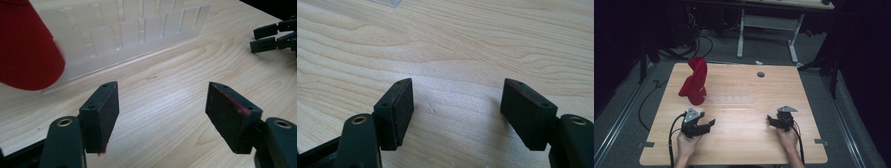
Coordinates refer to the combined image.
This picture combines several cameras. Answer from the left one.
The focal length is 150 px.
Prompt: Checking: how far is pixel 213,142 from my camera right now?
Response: about 20.5 cm

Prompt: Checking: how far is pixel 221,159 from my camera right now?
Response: about 19.3 cm

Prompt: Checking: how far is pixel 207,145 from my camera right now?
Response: about 20.3 cm

